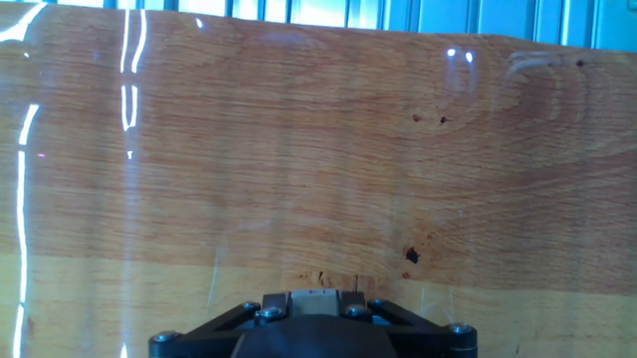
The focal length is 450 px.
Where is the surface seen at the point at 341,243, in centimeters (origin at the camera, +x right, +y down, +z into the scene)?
(1.3, 4.5, 29.6)

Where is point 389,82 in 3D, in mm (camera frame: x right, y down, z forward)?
(45, -61, 295)

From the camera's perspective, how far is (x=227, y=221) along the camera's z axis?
11.59 inches

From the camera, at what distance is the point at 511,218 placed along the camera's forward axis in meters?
0.296

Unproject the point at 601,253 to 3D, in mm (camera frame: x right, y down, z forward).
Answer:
(185, 52, 298)

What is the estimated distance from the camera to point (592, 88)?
29.7cm

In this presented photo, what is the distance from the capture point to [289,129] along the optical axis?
0.966ft

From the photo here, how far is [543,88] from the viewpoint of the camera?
29.6 centimetres

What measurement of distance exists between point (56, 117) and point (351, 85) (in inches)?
7.57

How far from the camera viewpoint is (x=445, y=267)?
296 mm

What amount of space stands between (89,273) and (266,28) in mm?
197

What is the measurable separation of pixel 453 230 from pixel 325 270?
88 millimetres

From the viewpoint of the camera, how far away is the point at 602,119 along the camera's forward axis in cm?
29.7

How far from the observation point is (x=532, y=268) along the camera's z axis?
0.974 feet

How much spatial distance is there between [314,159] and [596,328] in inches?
8.59

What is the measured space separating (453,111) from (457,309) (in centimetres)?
13.0

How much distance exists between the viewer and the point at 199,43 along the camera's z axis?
0.292m

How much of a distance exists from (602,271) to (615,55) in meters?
0.143
